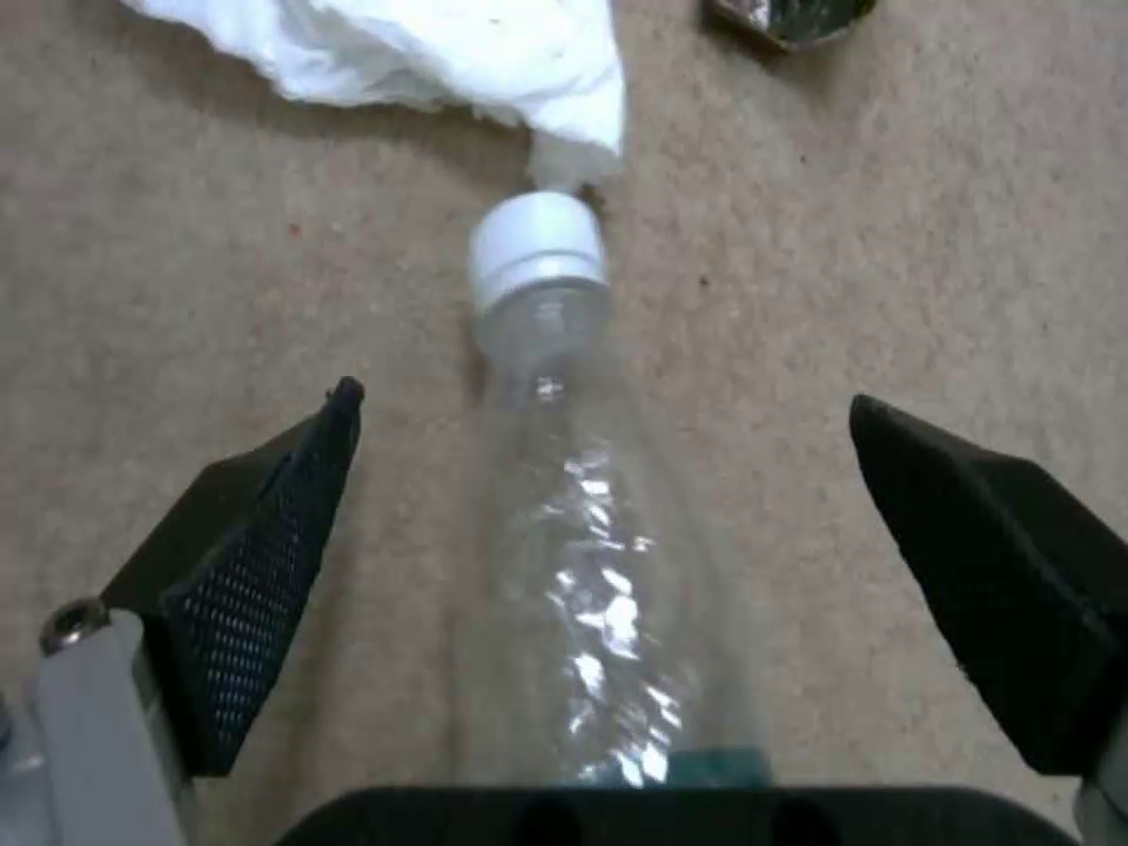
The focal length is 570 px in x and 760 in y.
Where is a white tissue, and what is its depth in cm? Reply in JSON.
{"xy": [538, 62], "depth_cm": 15.9}
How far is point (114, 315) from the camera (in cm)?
13.1
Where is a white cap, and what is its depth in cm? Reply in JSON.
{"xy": [538, 236], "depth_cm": 14.7}
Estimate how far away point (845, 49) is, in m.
0.252
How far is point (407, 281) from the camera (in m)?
0.158
